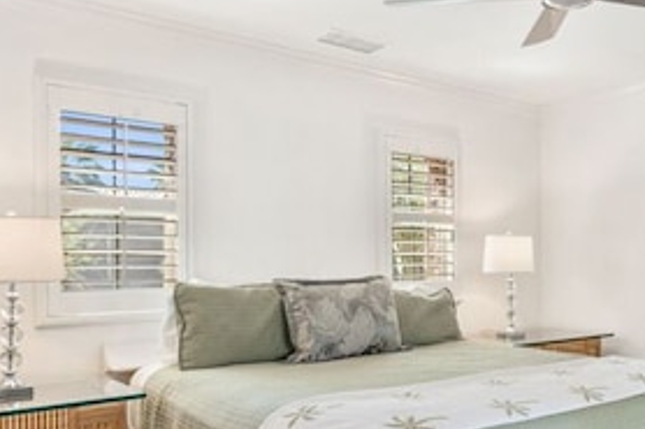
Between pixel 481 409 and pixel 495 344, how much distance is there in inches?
68.5

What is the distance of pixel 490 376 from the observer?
2.52m

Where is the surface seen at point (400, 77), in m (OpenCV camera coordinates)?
(0.54, -0.89, 4.57)

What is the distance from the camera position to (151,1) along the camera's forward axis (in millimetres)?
3608

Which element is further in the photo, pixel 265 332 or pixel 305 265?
pixel 305 265

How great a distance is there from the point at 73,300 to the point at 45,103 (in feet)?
3.04

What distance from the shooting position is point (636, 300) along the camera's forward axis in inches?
172

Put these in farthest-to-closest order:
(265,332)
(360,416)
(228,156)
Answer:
(228,156) → (265,332) → (360,416)

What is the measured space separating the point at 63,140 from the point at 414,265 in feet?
7.01

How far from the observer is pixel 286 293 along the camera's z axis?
3.49m

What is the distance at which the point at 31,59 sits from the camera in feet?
11.8

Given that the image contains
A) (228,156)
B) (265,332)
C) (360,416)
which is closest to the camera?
(360,416)

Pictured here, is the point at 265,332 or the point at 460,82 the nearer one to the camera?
the point at 265,332

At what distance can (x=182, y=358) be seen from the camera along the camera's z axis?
3.23m

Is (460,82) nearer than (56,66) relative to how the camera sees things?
No

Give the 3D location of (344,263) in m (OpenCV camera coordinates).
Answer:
(0.16, 0.31, 4.30)

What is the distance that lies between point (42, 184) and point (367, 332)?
5.40 ft

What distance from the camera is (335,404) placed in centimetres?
210

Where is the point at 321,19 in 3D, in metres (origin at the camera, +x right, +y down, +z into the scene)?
(0.03, -0.99, 3.68)

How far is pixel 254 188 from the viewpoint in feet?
13.3

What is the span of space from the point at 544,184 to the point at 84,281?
3.30 metres

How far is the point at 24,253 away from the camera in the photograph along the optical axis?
9.75 feet

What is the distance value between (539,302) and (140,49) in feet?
10.7
